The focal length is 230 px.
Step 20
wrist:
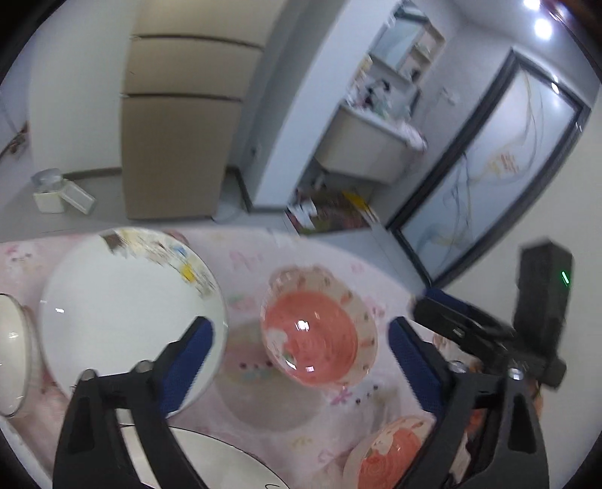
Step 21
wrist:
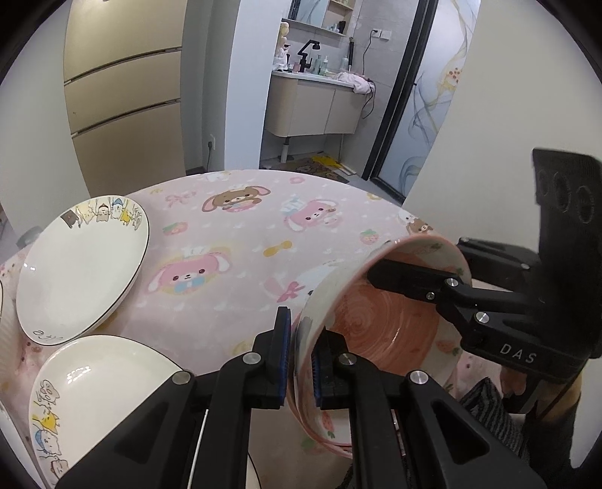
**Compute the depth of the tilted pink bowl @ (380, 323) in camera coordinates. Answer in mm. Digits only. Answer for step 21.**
152

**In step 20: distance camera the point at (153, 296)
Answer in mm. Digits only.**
218

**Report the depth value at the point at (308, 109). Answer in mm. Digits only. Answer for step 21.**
1256

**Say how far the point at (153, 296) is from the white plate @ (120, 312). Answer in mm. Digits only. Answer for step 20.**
45

